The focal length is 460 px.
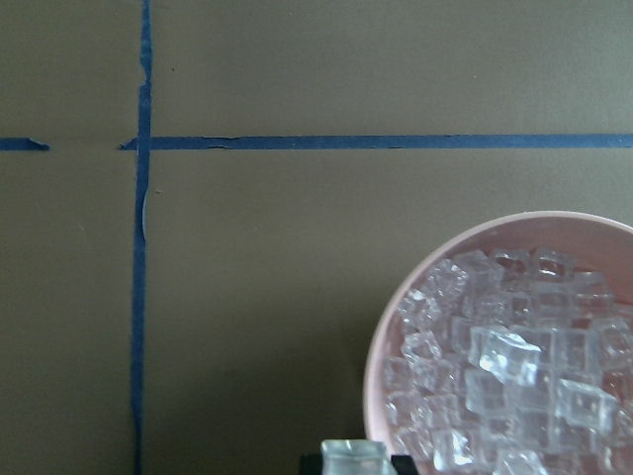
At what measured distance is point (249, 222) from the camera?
346mm

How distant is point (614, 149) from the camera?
0.340 m

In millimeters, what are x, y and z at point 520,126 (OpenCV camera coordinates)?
(152, -82, 343)

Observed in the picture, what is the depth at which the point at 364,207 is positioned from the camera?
13.53 inches

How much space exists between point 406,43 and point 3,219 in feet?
1.112

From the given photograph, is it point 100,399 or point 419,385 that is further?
point 100,399

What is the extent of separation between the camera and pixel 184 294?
34.5 centimetres

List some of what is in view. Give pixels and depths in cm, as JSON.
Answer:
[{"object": "ice", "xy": [504, 367], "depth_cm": 27.8}]

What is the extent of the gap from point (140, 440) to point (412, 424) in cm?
20.1

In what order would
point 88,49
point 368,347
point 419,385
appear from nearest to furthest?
point 419,385, point 368,347, point 88,49

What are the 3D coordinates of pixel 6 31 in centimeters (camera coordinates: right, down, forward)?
(-24.9, -16.4, 36.3)

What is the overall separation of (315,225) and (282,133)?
7.5 cm

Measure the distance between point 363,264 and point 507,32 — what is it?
20.9 centimetres

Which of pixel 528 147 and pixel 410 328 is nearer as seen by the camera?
pixel 410 328

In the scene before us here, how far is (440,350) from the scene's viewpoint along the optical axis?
11.29 inches

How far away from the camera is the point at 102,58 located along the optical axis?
358mm

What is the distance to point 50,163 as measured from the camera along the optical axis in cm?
35.4

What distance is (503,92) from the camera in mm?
345
